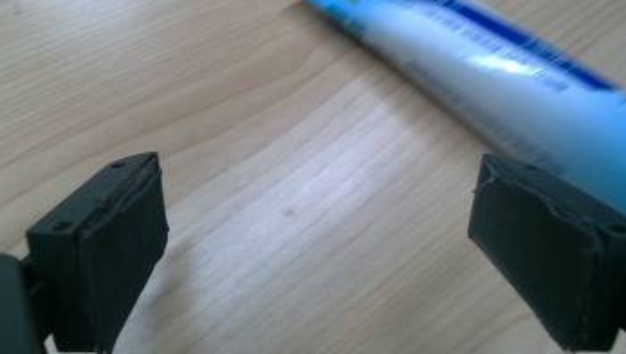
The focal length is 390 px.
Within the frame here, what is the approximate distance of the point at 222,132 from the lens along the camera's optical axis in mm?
141

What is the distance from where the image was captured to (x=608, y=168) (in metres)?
0.126

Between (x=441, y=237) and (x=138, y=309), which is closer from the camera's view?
(x=138, y=309)

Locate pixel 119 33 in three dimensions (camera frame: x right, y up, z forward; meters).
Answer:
(-0.079, 0.058, 0.156)

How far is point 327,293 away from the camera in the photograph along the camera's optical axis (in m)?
0.120

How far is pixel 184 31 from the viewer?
16.1 cm

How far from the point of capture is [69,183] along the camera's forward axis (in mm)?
123

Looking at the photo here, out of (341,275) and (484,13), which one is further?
(484,13)

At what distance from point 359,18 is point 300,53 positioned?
27 mm

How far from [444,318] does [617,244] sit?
66 millimetres

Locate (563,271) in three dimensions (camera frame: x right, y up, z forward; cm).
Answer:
(4.6, -1.8, 7.4)

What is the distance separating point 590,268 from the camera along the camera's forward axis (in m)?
0.068

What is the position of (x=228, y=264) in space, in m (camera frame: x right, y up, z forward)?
(-0.026, -0.027, 0.120)

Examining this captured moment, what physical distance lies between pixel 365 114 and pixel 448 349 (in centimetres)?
8.7

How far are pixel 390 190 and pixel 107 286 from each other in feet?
0.319

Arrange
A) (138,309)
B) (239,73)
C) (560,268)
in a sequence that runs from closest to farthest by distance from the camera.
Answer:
(560,268) → (138,309) → (239,73)

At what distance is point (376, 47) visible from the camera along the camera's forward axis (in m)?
0.161

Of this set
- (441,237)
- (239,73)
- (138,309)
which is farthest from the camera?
(239,73)

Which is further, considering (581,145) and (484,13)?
(484,13)

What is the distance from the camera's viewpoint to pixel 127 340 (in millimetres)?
106

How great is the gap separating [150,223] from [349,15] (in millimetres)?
116

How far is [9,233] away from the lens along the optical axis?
0.113 metres
